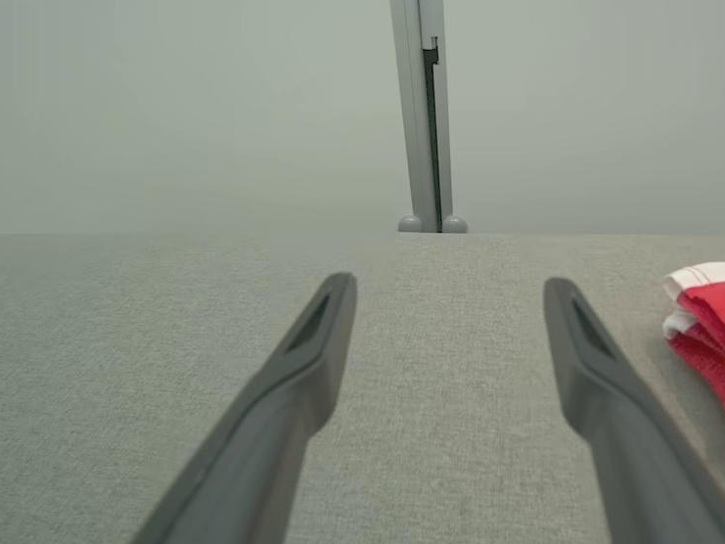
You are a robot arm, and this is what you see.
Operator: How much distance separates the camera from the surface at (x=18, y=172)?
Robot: 94.6 cm.
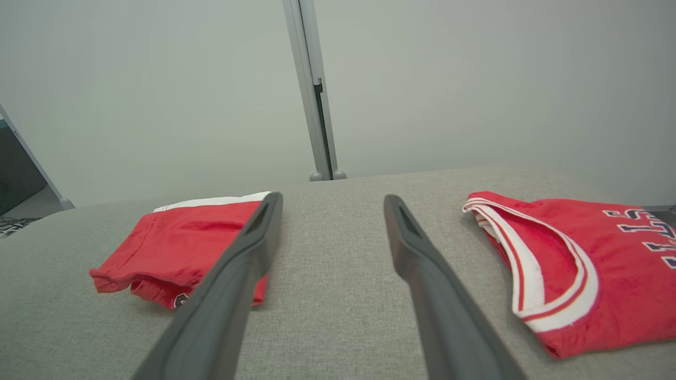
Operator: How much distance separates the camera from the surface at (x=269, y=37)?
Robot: 60.3 cm.
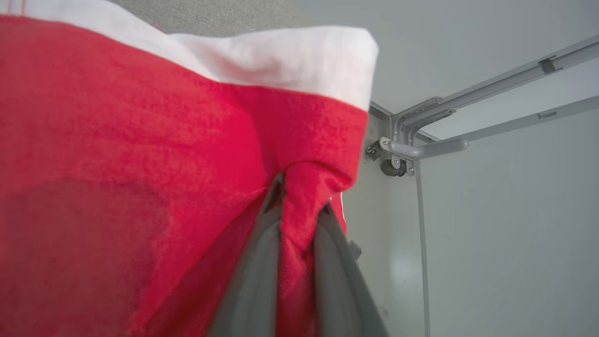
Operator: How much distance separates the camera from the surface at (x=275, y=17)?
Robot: 23.5 cm.
